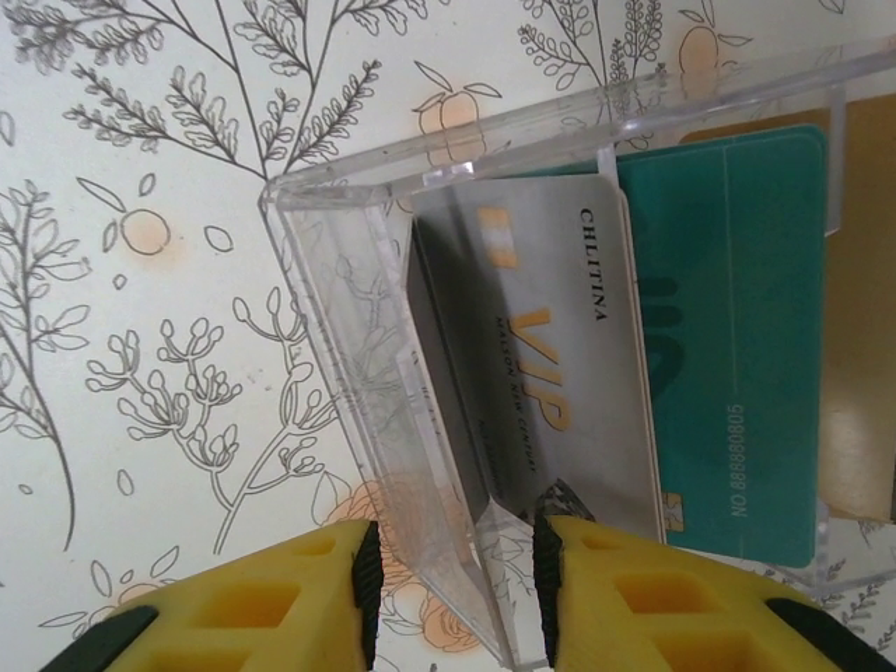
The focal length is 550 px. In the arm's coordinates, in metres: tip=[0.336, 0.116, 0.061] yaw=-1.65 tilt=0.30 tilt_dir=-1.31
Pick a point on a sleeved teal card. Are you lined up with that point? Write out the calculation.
Sleeved teal card: at (725, 213)
Spot straight below the gripper: (403, 421)
Offset right in the image ≈ 0.044 m
Offset up in the image ≈ 0.054 m
Image right, in the arm's axes = (cos(yaw), sin(yaw)) = (cos(-1.65), sin(-1.65)) = (-0.079, -0.997)
Image up, in the arm's axes = (-sin(yaw), cos(yaw)) = (0.997, -0.079)
Move = offset right × image right + offset up × image up = 0.044 × (-0.079, -0.997) + 0.054 × (0.997, -0.079) = (0.050, -0.048) m
Goal = tip + move = (0.336, 0.116) + (0.050, -0.048) = (0.386, 0.068) m
Distance to move = √(0.050² + (-0.048)²) = 0.069 m
Lined up (within 0.02 m)? 0.069 ≥ 0.02, so no
